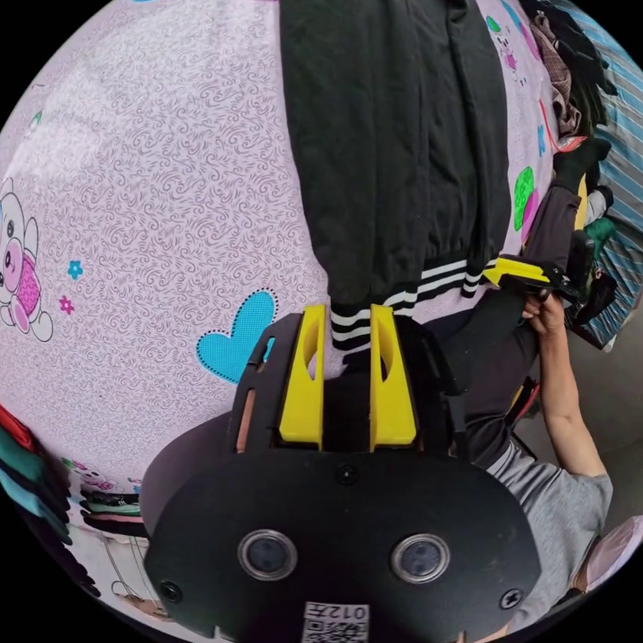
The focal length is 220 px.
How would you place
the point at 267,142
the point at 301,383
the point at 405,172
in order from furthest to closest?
the point at 405,172
the point at 267,142
the point at 301,383

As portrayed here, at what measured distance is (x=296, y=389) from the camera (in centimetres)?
7.9

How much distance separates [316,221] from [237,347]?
0.132 meters

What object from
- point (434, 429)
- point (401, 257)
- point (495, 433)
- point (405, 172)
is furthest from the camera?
point (495, 433)

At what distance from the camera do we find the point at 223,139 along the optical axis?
0.336 feet

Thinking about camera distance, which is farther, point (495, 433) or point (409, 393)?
point (495, 433)

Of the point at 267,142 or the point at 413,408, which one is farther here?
the point at 267,142

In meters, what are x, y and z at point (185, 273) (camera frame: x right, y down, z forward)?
(-0.103, -0.034, 0.142)

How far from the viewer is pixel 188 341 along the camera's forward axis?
0.555 feet

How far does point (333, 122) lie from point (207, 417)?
311 millimetres

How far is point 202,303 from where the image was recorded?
0.159 meters

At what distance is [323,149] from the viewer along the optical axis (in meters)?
0.123

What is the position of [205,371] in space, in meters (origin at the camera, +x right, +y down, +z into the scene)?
(-0.113, 0.049, 0.191)

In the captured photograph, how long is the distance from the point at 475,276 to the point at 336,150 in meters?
0.265

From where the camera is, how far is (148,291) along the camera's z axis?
5.28 inches

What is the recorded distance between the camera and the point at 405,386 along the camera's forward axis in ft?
0.248

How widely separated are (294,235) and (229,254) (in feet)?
0.172

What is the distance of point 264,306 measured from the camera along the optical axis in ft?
0.605

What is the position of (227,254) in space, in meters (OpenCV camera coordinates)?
(-0.071, -0.049, 0.148)

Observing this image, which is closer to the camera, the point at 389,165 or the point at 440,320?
the point at 389,165

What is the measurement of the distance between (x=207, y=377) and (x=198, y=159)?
18.6cm

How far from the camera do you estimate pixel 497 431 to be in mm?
307

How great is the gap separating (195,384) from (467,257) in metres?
0.372
